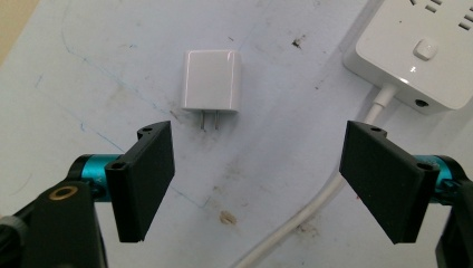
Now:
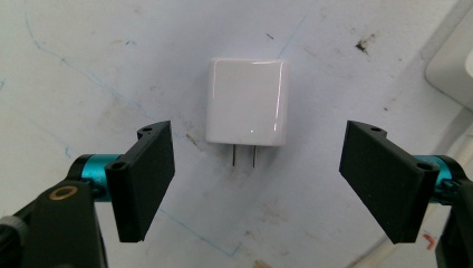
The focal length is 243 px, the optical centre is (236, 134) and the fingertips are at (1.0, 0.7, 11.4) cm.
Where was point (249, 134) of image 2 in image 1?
[211, 102]
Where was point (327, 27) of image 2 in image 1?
[271, 31]
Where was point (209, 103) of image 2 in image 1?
[184, 82]
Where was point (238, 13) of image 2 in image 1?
[208, 24]
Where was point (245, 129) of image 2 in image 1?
[208, 98]
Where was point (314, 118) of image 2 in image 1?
[264, 96]
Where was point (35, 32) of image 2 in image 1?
[67, 41]
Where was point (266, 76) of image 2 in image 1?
[223, 61]
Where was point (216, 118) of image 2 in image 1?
[188, 92]
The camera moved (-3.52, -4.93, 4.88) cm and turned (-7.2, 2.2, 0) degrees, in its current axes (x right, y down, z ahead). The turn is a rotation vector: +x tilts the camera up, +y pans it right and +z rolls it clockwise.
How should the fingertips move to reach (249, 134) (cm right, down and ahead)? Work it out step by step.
Match in image 1: (211, 102)
Lens distortion: small
With the camera's turn undone = (211, 102) rotated by (7.2, -2.2, 0) degrees = (201, 70)
Disparity in y = 70 − 134 = -64 px
Pixels from centre = 70 − 134 = -64 px
Depth = (focal length × move down − pixels from centre × move ahead) ÷ disparity = (243 × (-4.93) − (-64) × 4.88) ÷ (-64) = (-1197.99 − (-312.32)) ÷ (-64) = -885.67 ÷ (-64) = 13.8 cm
Right of the camera = (x − centre x) × depth ÷ focal length = (249 − 236) × 13.8 ÷ 243 = 0.7 cm
Down from the camera = (y − centre y) × depth ÷ focal length = (134 − 134) × 13.8 ÷ 243 = 0.0 cm
From the fingertips = (right, down, depth) − fingertips = (0.7, 0.0, 13.8) − (1.0, 0.7, 11.4) = (-0.3, -0.7, 2.4) cm
Between the fingers? no
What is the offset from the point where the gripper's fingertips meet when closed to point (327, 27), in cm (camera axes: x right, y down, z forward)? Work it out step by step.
Match in image 1: (271, 31)
Lens distortion: small
With the camera's turn undone = (271, 31) rotated by (7.2, -2.2, 0) degrees = (263, -7)
Disparity in x = 263 − 327 = -64 px
Pixels from centre = 263 − 236 = 27 px
Depth = (focal length × move right − pixels from centre × move ahead) ÷ disparity = (243 × (-3.52) − 27 × 4.88) ÷ (-64) = (-855.36 − 131.76) ÷ (-64) = -987.12 ÷ (-64) = 15.4 cm
Right of the camera = (x − centre x) × depth ÷ focal length = (327 − 236) × 15.4 ÷ 243 = 5.8 cm
Down from the camera = (y − centre y) × depth ÷ focal length = (27 − 134) × 15.4 ÷ 243 = -6.8 cm
From the fingertips = (right, down, depth) − fingertips = (5.8, -6.8, 15.4) − (1.0, 0.7, 11.4) = (4.8, -7.5, 4.0) cm
Between the fingers? no
